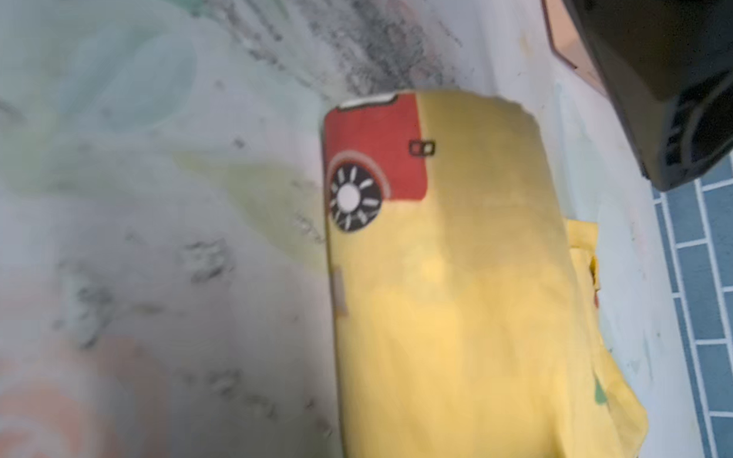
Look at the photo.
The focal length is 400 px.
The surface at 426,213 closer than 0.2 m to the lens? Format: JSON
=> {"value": true}
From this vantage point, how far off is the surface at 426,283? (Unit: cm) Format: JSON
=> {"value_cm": 10.5}
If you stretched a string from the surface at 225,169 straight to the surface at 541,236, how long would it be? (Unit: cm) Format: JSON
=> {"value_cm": 9.1}
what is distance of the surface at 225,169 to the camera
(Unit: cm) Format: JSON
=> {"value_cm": 11.2}
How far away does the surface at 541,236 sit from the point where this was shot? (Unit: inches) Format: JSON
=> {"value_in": 4.5}
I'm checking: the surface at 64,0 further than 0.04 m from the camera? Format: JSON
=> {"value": true}
